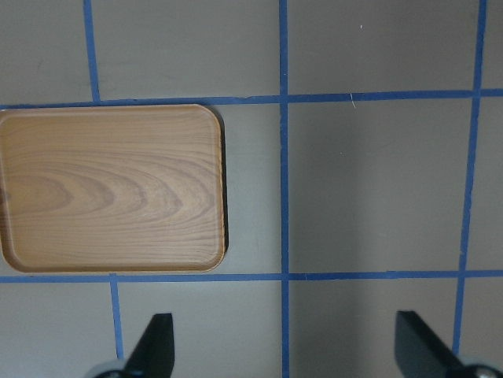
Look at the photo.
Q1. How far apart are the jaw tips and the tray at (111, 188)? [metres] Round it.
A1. about 0.39 metres

